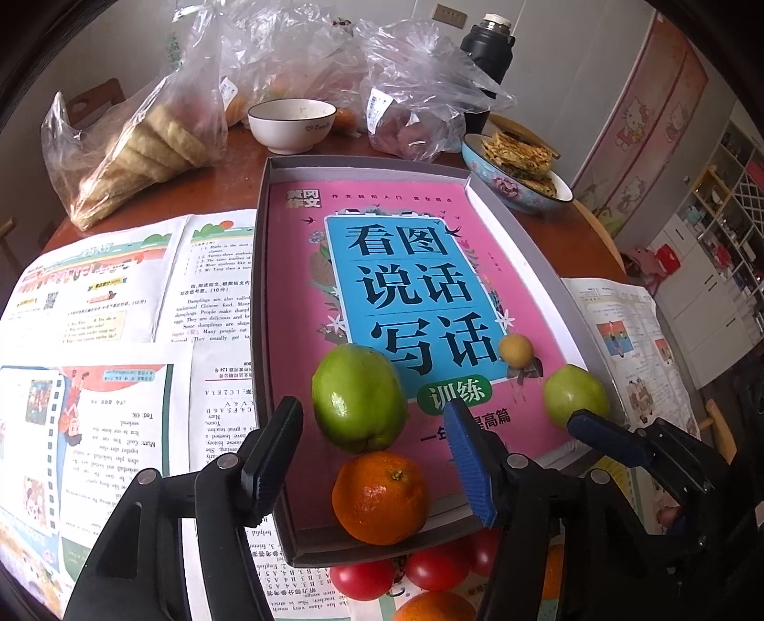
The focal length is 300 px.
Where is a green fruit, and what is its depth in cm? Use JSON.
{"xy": [358, 396], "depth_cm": 11.7}
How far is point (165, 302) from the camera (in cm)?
17.5
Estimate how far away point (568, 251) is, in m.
0.33
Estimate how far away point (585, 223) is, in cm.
42.0
